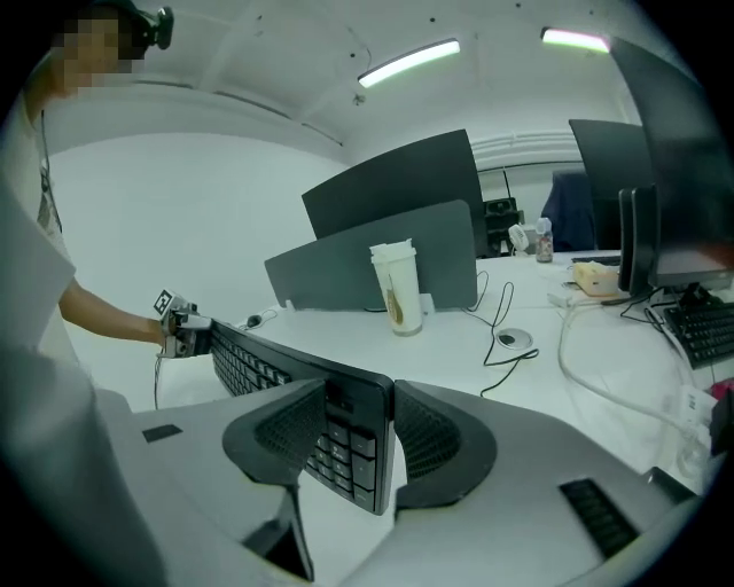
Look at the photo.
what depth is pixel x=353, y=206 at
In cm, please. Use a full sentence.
The camera sees pixel x=353, y=206 at a depth of 56.9 centimetres.
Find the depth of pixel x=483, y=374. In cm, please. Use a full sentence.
The depth at pixel x=483, y=374 is 21.2 centimetres.
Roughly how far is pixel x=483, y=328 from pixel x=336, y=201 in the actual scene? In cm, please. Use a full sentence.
Going straight from pixel x=483, y=328 to pixel x=336, y=201 covers 60.1 centimetres.
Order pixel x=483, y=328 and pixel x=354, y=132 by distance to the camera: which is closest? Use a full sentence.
Between pixel x=483, y=328 and pixel x=354, y=132, the lens is nearest to pixel x=483, y=328.
